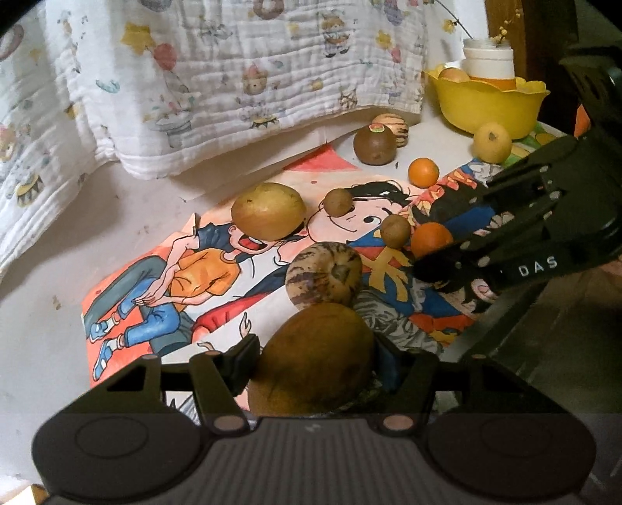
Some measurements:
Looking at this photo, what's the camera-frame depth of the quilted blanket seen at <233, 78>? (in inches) 8.8
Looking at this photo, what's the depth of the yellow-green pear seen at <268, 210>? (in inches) 9.5
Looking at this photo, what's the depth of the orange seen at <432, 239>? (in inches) 7.3
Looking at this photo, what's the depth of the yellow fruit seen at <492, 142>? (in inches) 10.8
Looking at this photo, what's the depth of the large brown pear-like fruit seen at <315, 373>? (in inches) 4.7
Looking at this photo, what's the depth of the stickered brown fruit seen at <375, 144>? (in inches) 12.8
